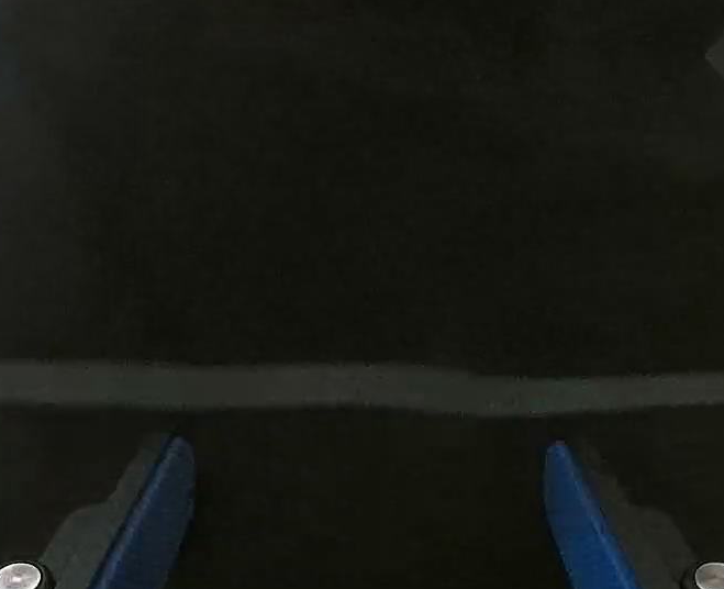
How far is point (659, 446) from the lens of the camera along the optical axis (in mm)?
163

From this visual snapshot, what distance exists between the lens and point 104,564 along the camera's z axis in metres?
0.080

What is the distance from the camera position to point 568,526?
4.10 inches

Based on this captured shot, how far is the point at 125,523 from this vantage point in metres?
0.090

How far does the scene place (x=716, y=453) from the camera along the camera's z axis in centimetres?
16.6
